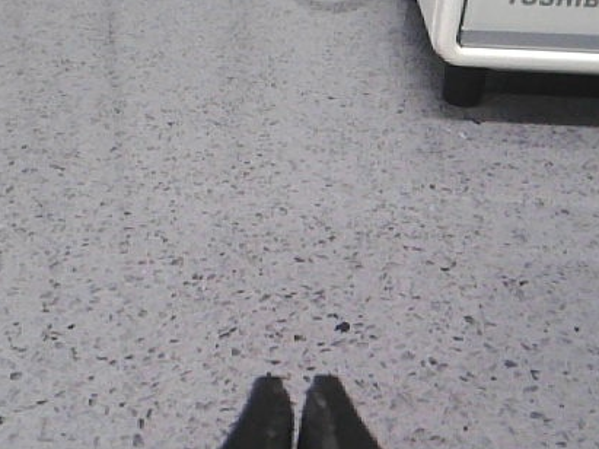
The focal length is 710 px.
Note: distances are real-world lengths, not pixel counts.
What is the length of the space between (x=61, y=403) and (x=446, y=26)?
19.3 cm

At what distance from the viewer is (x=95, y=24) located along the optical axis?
37.7 centimetres

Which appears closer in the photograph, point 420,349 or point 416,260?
point 420,349

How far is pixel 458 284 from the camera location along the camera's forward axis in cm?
20.8

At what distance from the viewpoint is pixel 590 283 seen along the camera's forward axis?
0.21 metres

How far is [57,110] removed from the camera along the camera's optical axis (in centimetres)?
29.3

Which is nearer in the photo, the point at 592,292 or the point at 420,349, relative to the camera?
the point at 420,349

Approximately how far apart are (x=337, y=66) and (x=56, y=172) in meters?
0.15

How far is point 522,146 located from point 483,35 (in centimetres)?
4.5

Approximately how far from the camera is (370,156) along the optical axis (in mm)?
270

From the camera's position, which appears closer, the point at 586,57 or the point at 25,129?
the point at 586,57

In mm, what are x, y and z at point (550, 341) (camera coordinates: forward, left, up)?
(190, -66, -31)

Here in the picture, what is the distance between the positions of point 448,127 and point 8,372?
190 millimetres

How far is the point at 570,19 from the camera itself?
26.6cm

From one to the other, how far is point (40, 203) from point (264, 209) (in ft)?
0.24

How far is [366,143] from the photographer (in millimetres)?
278

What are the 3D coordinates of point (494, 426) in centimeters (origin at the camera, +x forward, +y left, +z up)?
(16.7, -4.5, -4.7)

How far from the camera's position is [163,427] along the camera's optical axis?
0.16 metres

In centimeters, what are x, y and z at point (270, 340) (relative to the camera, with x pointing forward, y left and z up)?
(18.7, 0.8, -3.0)

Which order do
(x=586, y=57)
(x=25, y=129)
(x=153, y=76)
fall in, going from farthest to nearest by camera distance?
(x=153, y=76), (x=25, y=129), (x=586, y=57)

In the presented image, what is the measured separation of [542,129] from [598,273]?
9.4cm

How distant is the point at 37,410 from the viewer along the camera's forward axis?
0.17 metres

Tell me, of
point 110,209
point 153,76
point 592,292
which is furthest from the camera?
point 153,76
